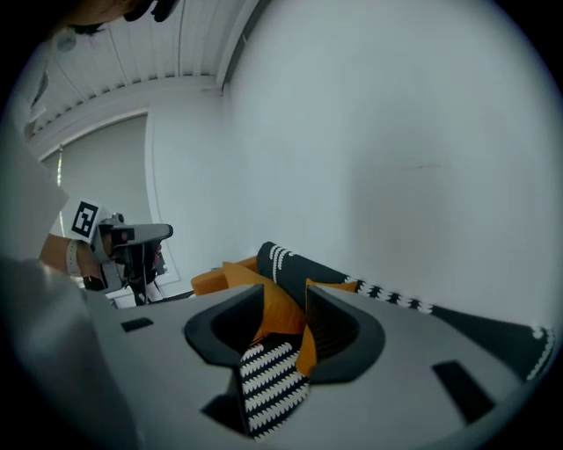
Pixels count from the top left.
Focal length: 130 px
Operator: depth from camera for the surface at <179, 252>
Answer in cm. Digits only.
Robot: 121
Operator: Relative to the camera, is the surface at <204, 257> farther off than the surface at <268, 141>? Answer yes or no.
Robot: yes
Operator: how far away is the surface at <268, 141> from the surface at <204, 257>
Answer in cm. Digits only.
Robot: 135
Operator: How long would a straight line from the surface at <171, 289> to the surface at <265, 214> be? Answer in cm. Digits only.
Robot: 142
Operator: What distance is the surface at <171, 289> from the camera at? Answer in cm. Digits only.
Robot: 114
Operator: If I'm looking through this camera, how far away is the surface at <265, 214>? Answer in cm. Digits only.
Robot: 97
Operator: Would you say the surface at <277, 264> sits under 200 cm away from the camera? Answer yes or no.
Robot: yes
